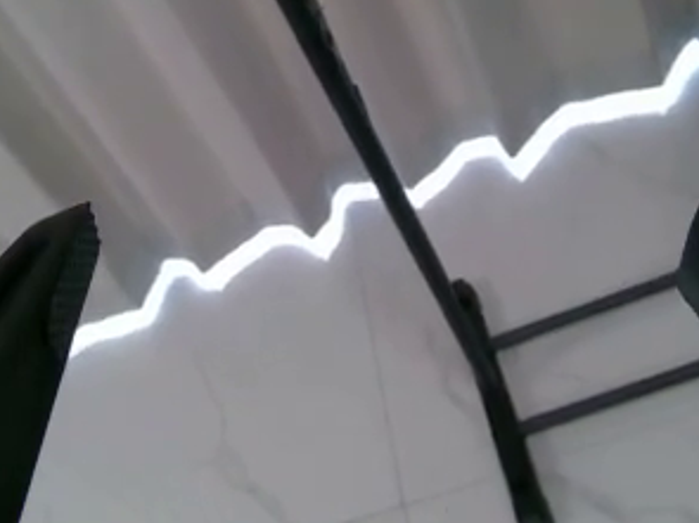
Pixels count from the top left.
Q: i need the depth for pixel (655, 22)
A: 4 feet.
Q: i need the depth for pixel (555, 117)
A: 4 feet.
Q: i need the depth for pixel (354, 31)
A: 4 feet.
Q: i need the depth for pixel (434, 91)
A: 4 feet.
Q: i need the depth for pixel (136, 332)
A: 5 feet.
